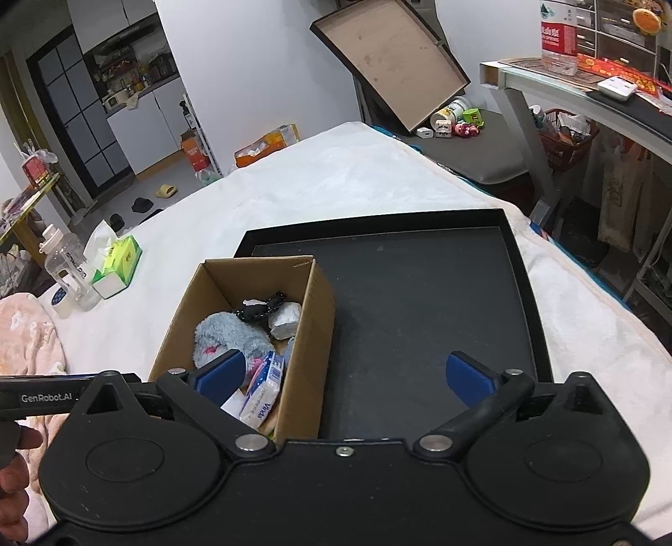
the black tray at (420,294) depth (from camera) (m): 0.387
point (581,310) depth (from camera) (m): 0.310
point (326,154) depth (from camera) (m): 0.722
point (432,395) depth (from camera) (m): 0.300
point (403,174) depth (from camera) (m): 0.586
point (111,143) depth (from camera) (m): 2.299
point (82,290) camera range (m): 0.551
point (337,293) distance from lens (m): 0.418
